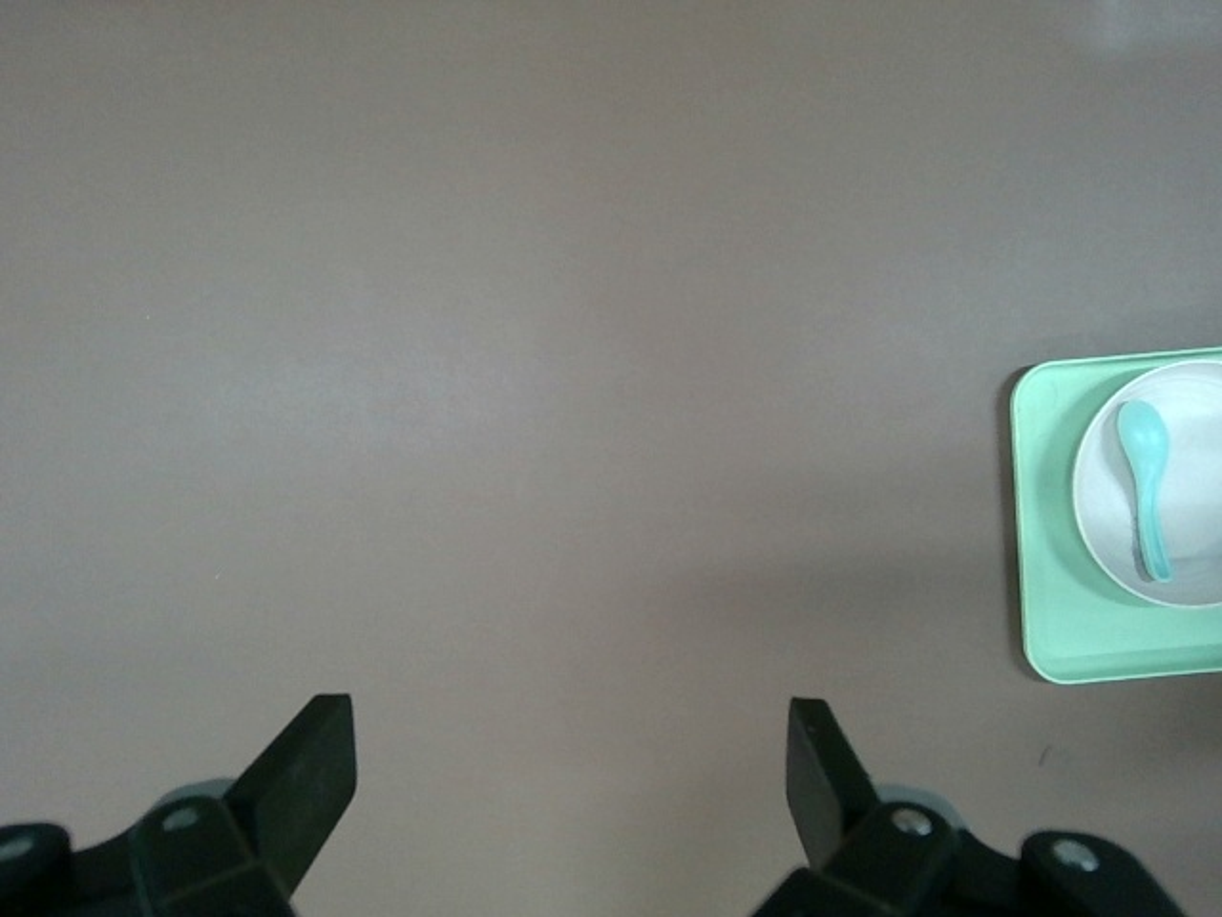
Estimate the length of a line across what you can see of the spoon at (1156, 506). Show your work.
Real size ~ 14.5 cm
Edges: (1137, 400), (1170, 578)
Size in pixels = sqrt((1170 - 1137)**2 + (578 - 400)**2) = 181 px
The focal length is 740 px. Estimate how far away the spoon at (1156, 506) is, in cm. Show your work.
Distance from the camera = focal length * real size / size in pixels = 740 * 14.5 / 181 = 59.3 cm
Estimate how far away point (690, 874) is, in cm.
61.7
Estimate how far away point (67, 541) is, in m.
0.60
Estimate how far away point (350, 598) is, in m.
0.60
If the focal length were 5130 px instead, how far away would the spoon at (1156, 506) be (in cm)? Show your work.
Distance from the camera = focal length * real size / size in pixels = 5130 * 14.5 / 181 = 411.0 cm
